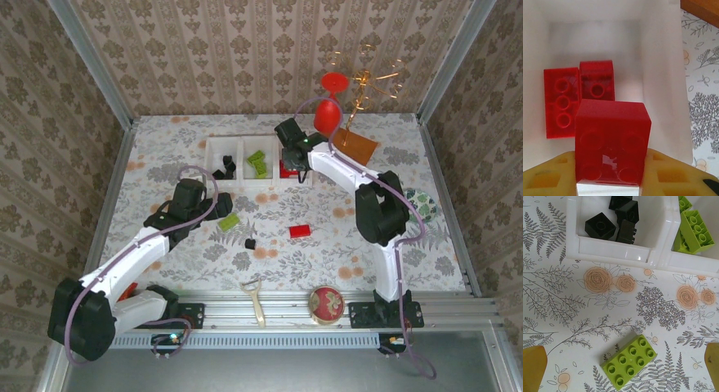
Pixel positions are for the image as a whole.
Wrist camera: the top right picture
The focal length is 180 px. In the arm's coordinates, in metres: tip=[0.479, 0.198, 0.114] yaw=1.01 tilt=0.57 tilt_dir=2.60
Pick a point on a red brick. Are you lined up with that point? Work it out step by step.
Red brick: pixel (612, 138)
Spot straight below the gripper: (607, 160)
Error right in the image ≈ 0.002 m
Error up in the image ≈ 0.013 m
Image right, in the arm's axes = (cos(yaw), sin(yaw)) = (cos(1.01), sin(1.01)) = (0.532, 0.847)
Image up, in the arm's axes = (-sin(yaw), cos(yaw)) = (-0.847, 0.532)
Move = error right × image right + error up × image up = 0.002 × (0.532, 0.847) + 0.013 × (-0.847, 0.532) = (-0.010, 0.009) m
Target = tip + move = (0.479, 0.198) + (-0.010, 0.009) = (0.469, 0.207) m
Length of the move = √((-0.010)² + 0.009²) = 0.013 m
Lined up (within 0.02 m)? 0.013 < 0.02, so yes
